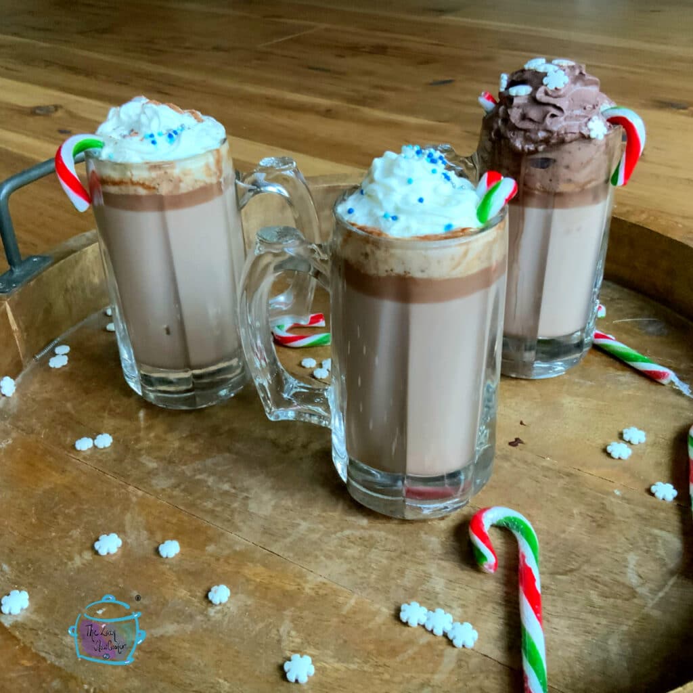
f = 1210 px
Q1. Is the chocolate whipped cream less than 1000 millimetres away from where the picture was taken?
A1. yes

Q2. Is the hot chocolate at column 416, row 330 less than 800 millimetres away from where the picture was taken?
A2. yes

Q3. Is the spot at column 248, row 432 less than 500 millimetres away from where the picture was taken?
A3. no

Q4. Is the candy cane at column 631, row 141 less than 1100 millimetres away from where the picture was taken?
A4. yes

Q5. Is the mug handle at column 258, row 327 less than 400 millimetres away from where the picture was taken?
A5. no

